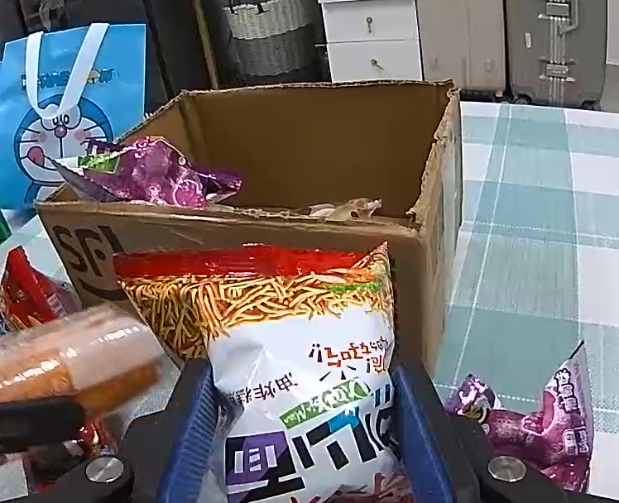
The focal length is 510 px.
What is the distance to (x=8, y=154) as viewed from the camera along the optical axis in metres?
0.61

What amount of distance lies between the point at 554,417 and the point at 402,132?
0.658 feet

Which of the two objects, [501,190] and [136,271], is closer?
[136,271]

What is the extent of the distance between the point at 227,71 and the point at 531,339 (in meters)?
2.16

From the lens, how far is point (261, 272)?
0.12 meters

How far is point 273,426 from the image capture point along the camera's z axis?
0.327 ft

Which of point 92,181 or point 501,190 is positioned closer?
point 92,181

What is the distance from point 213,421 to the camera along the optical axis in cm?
10.2

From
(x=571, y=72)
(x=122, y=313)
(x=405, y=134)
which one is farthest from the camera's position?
(x=571, y=72)

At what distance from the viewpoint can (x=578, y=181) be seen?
1.214 ft

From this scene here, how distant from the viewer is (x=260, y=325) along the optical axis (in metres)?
0.11

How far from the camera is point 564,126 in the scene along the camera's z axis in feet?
1.51

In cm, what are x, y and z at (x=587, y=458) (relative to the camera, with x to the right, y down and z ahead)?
(8.7, 6.5, 13.2)

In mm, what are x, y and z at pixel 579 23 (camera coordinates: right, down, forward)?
(869, -730, 1349)

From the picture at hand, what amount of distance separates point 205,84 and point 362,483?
2.34 m

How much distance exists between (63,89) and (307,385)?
0.63 m

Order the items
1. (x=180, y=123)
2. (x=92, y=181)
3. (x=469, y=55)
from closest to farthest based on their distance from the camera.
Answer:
(x=92, y=181)
(x=180, y=123)
(x=469, y=55)

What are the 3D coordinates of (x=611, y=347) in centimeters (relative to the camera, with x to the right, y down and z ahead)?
(15.9, 5.1, 23.1)

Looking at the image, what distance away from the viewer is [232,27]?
1851mm

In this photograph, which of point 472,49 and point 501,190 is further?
point 472,49

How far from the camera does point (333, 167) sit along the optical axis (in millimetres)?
335

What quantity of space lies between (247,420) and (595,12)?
67.84 inches

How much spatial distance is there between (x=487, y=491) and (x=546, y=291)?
0.23 metres
